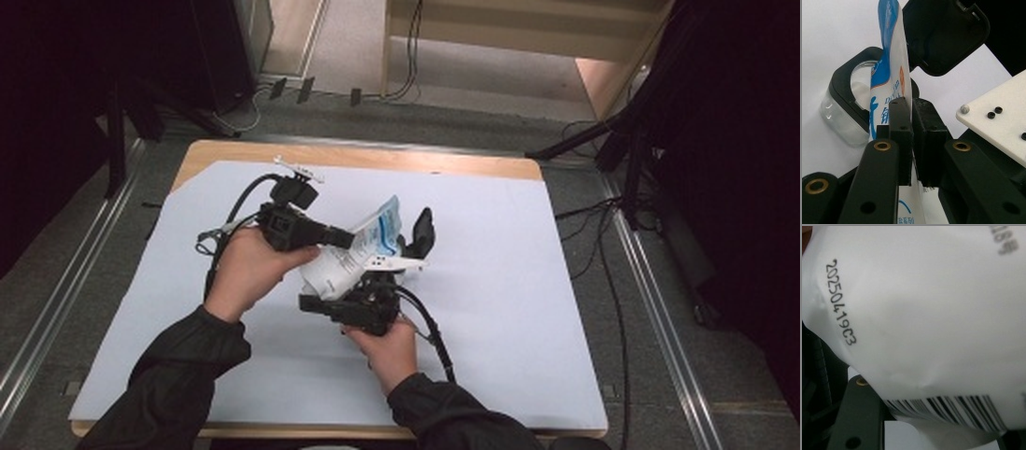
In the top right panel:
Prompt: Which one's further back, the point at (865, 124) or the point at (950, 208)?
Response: The point at (865, 124) lies farther out.

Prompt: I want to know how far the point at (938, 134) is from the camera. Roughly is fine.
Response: 83 mm.

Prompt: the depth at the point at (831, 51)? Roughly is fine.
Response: The depth is 264 mm.

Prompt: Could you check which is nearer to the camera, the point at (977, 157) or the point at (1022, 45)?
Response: The point at (977, 157), I think.

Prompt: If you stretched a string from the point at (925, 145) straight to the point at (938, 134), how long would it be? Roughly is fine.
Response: 7 mm

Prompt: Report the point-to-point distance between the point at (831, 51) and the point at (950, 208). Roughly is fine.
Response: Around 256 mm, point to point.

